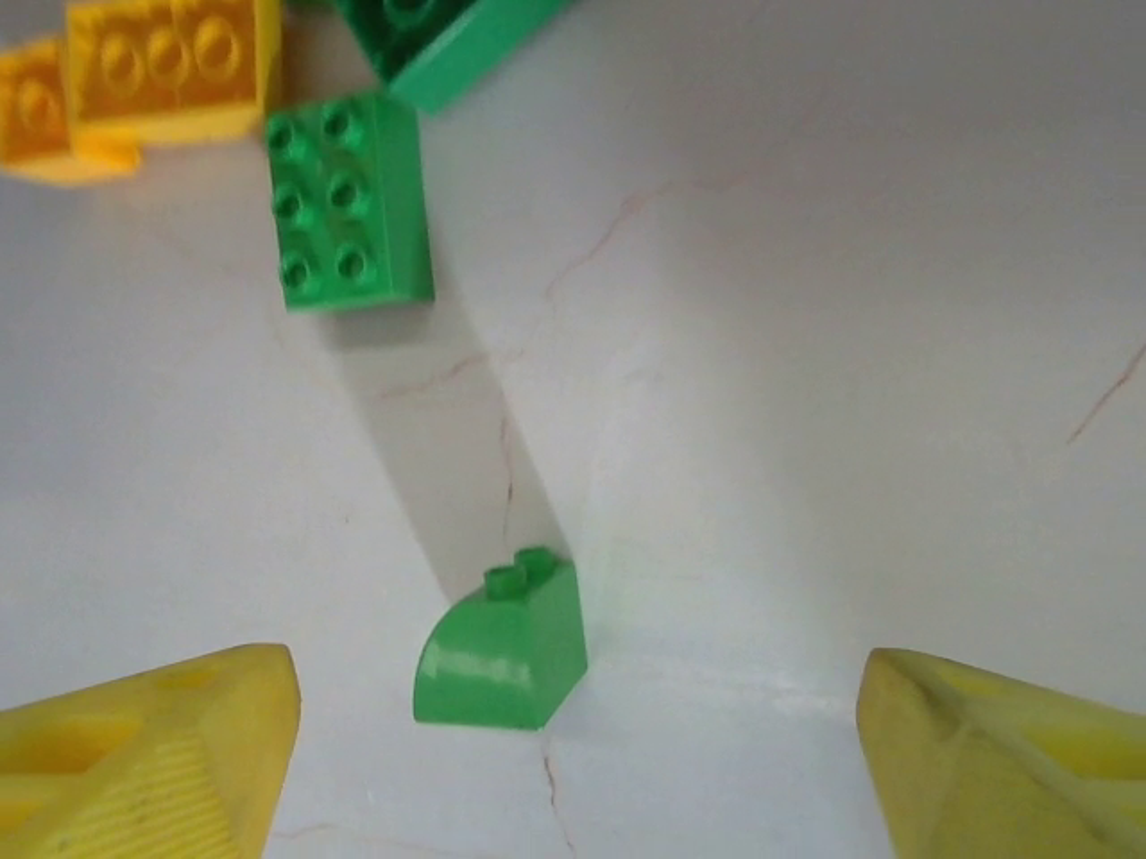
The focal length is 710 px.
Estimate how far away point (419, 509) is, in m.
0.19
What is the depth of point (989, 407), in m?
0.14
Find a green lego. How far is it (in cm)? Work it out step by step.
Pixel: (344, 156)
Opposite edges: (338, 101), (358, 306)
Size in the image = √((358 − 338)² + (306 − 101)²) = 206 px
Real size ≈ 4.6 cm
Depth = focal length × real size ÷ size in the image = 710 × 4.6 ÷ 206 = 15.9 cm
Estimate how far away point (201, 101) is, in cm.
17.3
